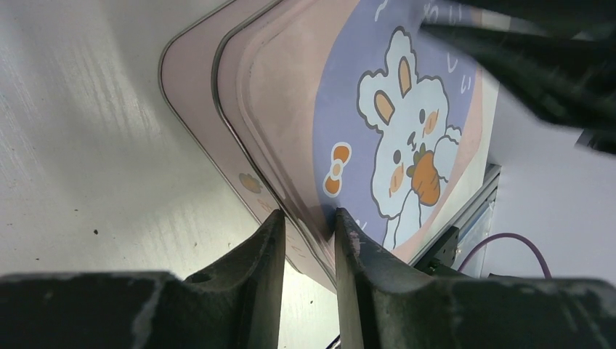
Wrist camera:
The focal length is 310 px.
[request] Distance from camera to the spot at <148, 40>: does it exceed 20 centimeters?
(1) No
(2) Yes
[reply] 1
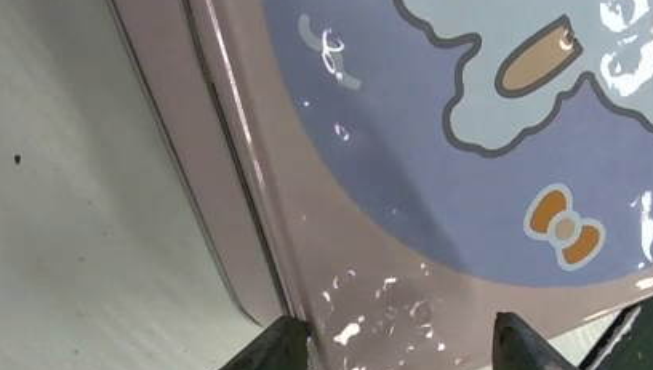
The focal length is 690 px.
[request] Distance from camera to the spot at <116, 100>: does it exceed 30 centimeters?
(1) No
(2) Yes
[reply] 1
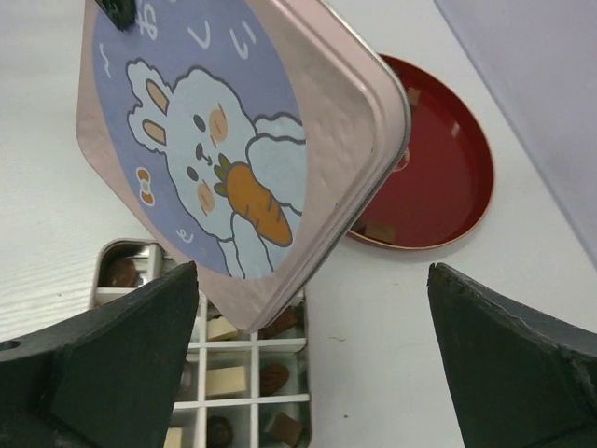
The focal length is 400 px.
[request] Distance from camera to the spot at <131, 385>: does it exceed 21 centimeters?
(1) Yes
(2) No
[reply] 2
